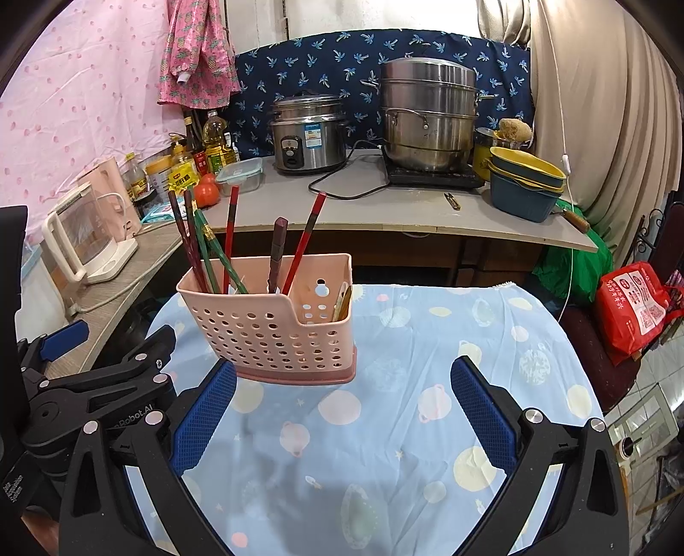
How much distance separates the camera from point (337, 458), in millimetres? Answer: 239 millimetres.
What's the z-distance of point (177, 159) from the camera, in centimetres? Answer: 67.0 centimetres.
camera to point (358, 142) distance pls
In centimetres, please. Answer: 97.3 centimetres.
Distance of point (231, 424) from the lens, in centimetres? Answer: 27.2 centimetres.
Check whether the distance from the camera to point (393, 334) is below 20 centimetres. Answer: Nope.
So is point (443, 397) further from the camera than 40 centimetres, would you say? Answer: Nope.
